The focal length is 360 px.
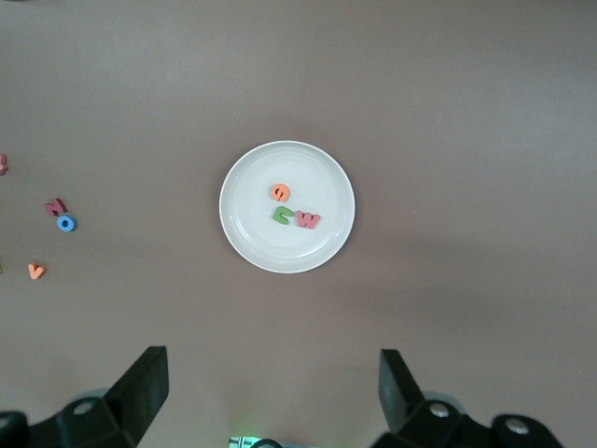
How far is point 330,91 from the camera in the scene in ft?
1.685

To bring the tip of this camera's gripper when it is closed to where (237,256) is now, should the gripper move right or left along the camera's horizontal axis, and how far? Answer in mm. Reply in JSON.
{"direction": "left", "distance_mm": 90}

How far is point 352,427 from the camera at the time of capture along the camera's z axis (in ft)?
2.141

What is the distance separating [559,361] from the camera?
61.1cm

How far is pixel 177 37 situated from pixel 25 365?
2.014 feet

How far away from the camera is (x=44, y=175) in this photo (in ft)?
1.799

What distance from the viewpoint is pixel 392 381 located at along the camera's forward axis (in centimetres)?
12.7

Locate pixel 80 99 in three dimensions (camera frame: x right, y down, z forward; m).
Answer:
(-0.321, -0.184, 0.521)

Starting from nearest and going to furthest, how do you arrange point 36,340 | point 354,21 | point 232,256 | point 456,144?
point 354,21
point 456,144
point 232,256
point 36,340

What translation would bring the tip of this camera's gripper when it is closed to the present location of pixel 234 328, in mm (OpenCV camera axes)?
(-101, 113, 444)

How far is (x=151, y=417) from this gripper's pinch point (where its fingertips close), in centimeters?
5.6

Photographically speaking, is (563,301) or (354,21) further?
(563,301)

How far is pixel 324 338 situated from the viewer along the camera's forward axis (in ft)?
1.998

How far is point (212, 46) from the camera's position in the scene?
19.73 inches

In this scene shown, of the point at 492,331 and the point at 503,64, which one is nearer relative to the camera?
the point at 503,64

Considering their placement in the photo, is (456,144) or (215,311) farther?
(215,311)

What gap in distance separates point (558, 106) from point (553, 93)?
0.066 ft

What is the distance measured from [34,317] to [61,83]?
0.390 metres

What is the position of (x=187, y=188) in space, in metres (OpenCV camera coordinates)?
(-0.174, -0.057, 0.551)

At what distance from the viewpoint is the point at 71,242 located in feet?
1.885

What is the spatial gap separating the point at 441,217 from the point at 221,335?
1.339ft

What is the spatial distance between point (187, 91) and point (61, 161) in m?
0.225

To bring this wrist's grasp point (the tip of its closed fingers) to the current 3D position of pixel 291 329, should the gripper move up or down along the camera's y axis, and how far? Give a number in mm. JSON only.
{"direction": "down", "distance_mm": 116}

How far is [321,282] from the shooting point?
0.584m

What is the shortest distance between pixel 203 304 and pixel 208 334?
5.6 centimetres

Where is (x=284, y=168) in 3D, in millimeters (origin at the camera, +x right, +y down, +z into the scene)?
(-25, -84, 534)

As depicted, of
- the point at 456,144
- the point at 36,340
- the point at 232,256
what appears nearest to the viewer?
the point at 456,144
